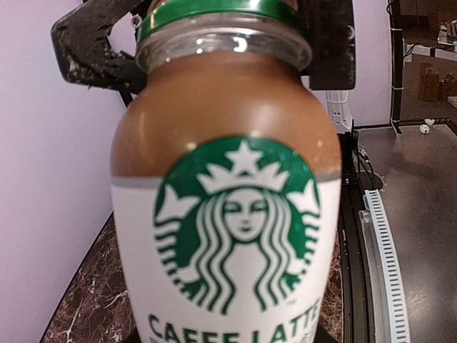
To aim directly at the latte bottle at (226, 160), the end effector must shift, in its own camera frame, up.
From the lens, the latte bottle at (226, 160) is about 48 mm away.
